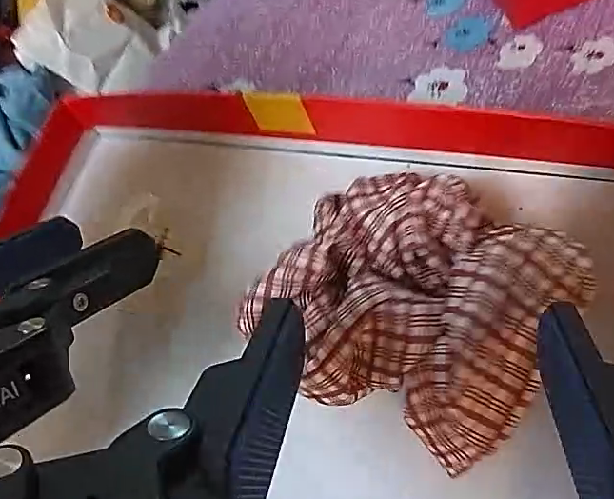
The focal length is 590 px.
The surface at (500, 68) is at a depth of 0.207 metres.
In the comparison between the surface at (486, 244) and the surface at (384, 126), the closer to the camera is the surface at (486, 244).
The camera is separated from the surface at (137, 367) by 0.208 metres.
